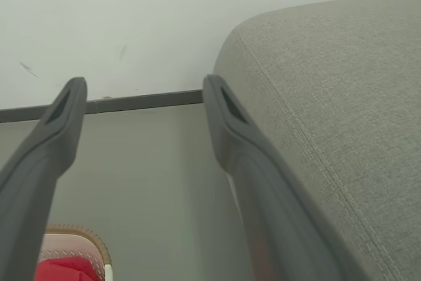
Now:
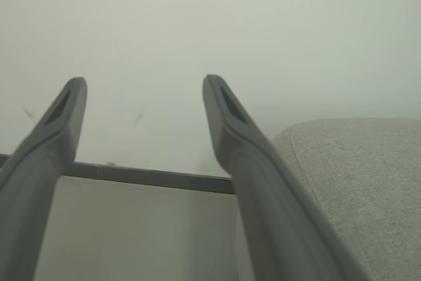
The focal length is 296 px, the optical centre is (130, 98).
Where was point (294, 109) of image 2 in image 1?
[250, 16]
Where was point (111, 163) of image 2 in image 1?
[106, 97]
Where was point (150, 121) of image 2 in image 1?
[132, 51]
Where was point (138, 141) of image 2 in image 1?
[125, 72]
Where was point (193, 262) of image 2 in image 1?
[187, 156]
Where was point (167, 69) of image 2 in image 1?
[138, 1]
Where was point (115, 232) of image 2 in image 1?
[120, 149]
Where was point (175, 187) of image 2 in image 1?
[164, 106]
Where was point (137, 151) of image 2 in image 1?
[127, 81]
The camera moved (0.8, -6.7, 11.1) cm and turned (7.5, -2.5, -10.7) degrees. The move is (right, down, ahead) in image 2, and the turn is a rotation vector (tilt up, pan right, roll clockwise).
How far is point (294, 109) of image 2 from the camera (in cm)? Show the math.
Same point in image 1: (250, 16)
Lens distortion: small
Without the rotation = (250, 16) rotated by (-7.5, 2.5, 10.7) degrees = (272, 80)
Disparity in y = 80 - 109 = -29 px
Pixels from centre = 80 - 98 = -18 px
Depth = (focal length * move down - pixels from centre * move ahead) / disparity = (296 * (-6.7) - (-18) * 11.1) / (-29) = (-1983.2 - (-199.8)) / (-29) = -1783.4 / (-29) = 61.5 cm
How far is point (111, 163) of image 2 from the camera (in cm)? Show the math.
Same point in image 1: (106, 97)
Lens distortion: small
Without the rotation = (106, 97) rotated by (-7.5, 2.5, 10.7) degrees = (116, 132)
Disparity in y = 132 - 163 = -31 px
Pixels from centre = 132 - 98 = 34 px
Depth = (focal length * move down - pixels from centre * move ahead) / disparity = (296 * (-6.7) - 34 * 11.1) / (-31) = (-1983.2 - 377.4) / (-31) = -2360.6 / (-31) = 76.1 cm
